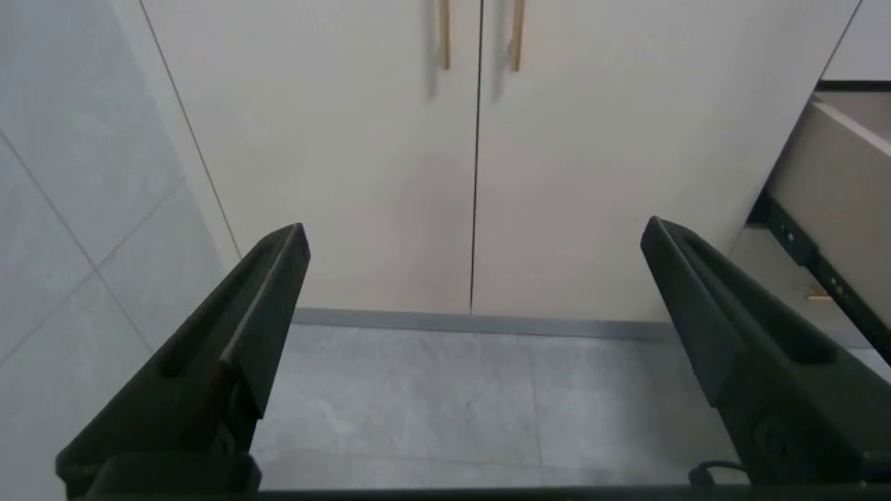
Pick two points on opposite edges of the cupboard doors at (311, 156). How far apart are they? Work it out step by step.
Real size ≈ 39.9 cm
Endpoints: (201, 156), (475, 156)
Size in the image = 475 - 201 = 274 px
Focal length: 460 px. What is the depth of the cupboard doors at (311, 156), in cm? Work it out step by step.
Distance from the camera = focal length · real size / size in the image = 460 · 39.9 / 274 = 67.0 cm
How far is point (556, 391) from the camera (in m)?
0.889
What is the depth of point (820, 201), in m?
0.566
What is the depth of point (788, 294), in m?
0.801
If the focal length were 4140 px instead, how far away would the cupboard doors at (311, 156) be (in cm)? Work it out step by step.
Distance from the camera = focal length · real size / size in the image = 4140 · 39.9 / 274 = 602.9 cm
